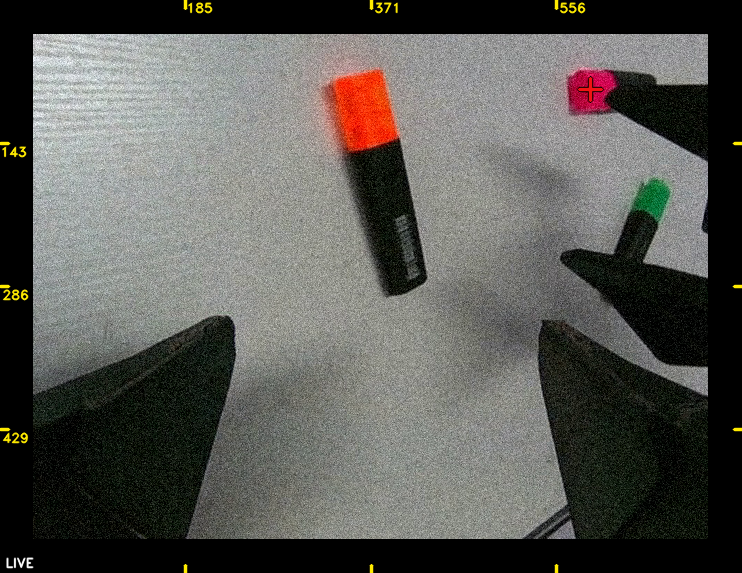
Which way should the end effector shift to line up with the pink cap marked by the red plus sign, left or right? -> right
